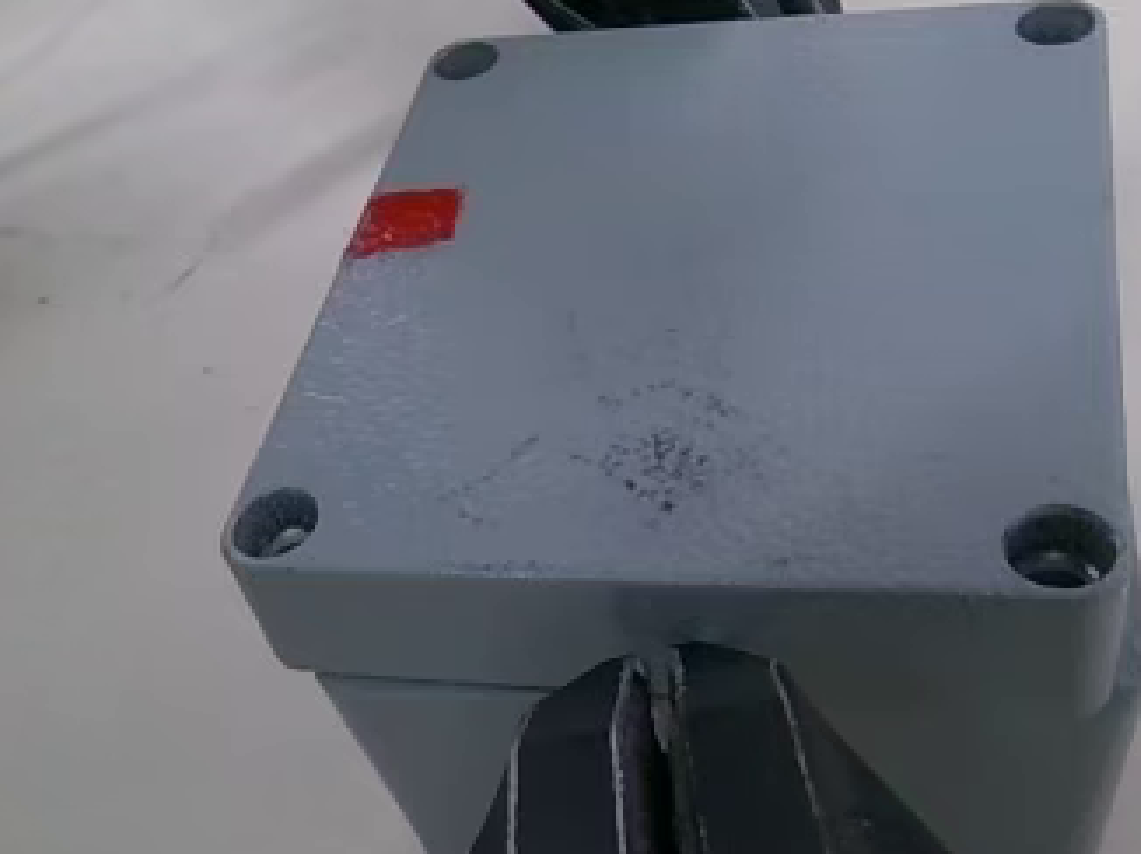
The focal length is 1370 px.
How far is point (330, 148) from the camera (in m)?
0.254
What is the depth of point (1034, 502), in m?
0.095
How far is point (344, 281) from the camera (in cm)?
12.4
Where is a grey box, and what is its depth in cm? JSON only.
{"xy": [719, 337], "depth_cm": 11.1}
